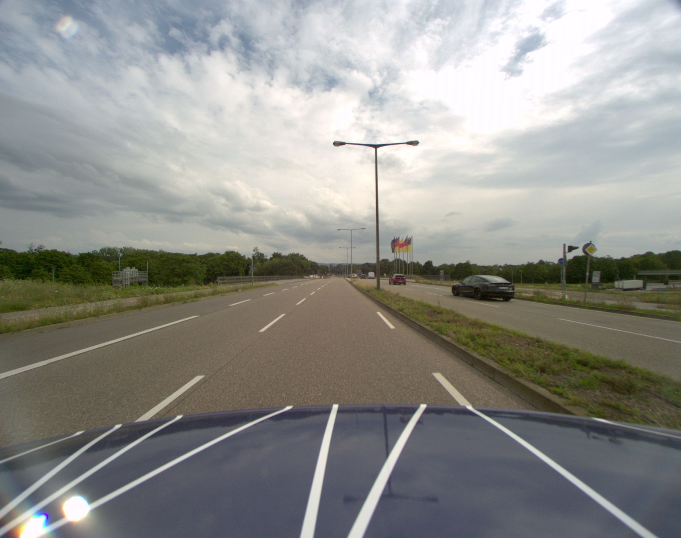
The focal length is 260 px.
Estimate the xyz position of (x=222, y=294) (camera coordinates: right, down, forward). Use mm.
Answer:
(-9295, 1991, 20206)

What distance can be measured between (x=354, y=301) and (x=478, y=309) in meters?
6.18

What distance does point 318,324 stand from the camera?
8.44m

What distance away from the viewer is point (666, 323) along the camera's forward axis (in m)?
9.07

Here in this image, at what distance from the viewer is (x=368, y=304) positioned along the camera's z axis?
13.1 metres

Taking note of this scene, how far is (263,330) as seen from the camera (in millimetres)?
7718

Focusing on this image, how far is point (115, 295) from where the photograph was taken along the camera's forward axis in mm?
16378

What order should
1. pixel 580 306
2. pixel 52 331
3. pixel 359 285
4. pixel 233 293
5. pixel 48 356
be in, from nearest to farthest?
pixel 48 356 < pixel 52 331 < pixel 580 306 < pixel 233 293 < pixel 359 285

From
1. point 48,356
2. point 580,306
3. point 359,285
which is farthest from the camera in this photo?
point 359,285

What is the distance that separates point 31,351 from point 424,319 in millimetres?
9923

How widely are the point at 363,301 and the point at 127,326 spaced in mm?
10317

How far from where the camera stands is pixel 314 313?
10.8 metres

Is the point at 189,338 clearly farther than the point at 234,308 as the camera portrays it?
No

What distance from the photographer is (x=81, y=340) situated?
7.00m

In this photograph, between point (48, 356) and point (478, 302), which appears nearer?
point (48, 356)

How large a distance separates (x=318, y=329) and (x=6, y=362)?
6775 millimetres

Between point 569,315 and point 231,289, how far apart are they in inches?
843

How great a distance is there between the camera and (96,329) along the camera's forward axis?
8485 millimetres

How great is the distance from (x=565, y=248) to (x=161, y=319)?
22.2 meters

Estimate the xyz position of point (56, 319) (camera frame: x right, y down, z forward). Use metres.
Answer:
(-9.49, 1.67, 8.45)

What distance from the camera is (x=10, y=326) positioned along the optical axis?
24.5 feet

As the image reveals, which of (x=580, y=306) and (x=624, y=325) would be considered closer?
(x=624, y=325)

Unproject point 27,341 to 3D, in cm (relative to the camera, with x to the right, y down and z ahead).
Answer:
(-885, 205, 711)
